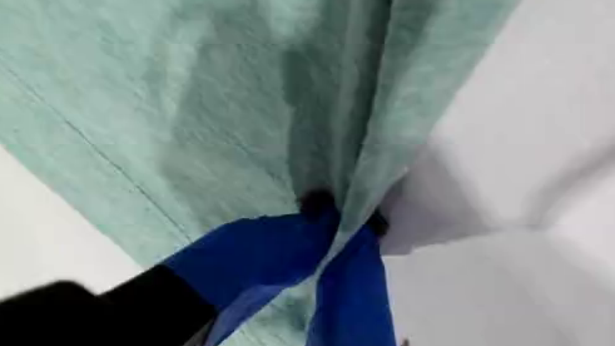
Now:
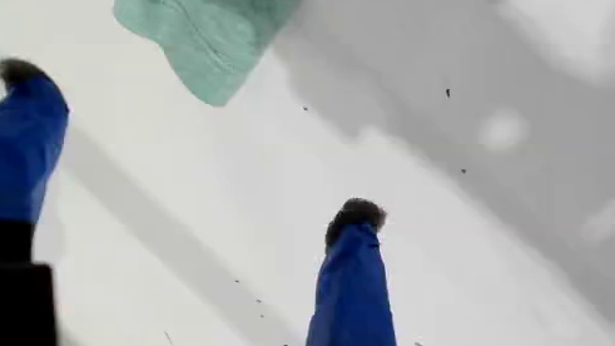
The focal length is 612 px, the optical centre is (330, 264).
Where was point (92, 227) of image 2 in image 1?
out of view
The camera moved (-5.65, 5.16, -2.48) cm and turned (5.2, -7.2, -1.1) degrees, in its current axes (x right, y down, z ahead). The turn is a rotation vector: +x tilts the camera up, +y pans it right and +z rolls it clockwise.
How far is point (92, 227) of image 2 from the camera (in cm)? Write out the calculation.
In image 1: out of view, so can't triangulate
Depth by eye ≈ 27.1 cm
